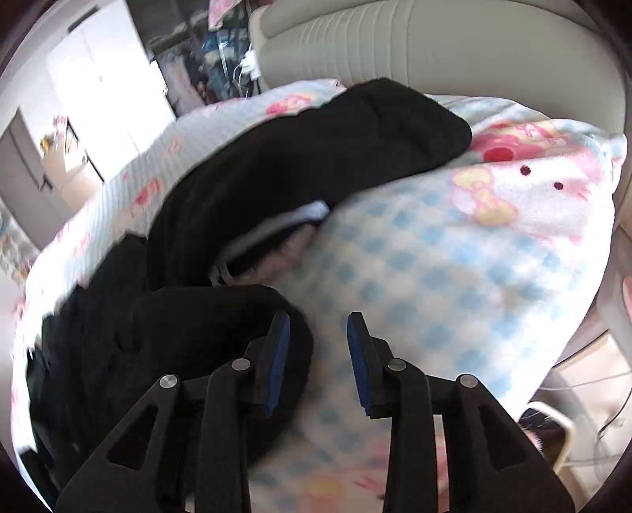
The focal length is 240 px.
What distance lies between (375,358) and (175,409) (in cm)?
6.8

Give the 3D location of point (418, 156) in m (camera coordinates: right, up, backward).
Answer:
(0.097, 0.102, -0.197)

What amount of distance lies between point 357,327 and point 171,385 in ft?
0.244

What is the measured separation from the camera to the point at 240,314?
12.6cm

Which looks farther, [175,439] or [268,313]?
[268,313]

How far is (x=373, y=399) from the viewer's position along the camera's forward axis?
6.4cm

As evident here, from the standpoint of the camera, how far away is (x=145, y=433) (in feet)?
0.151

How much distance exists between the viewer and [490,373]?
0.289 feet

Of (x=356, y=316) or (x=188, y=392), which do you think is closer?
(x=188, y=392)

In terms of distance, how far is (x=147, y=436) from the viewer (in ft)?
0.149

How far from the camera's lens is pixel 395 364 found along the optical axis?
7.3 centimetres

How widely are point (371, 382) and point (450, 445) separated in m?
0.034

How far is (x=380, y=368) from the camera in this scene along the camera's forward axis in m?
0.073

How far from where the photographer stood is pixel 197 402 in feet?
0.205

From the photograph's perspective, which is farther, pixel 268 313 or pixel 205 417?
pixel 268 313

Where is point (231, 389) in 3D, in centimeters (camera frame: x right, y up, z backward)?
(-2.5, -3.7, -6.2)

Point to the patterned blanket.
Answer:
(434, 257)
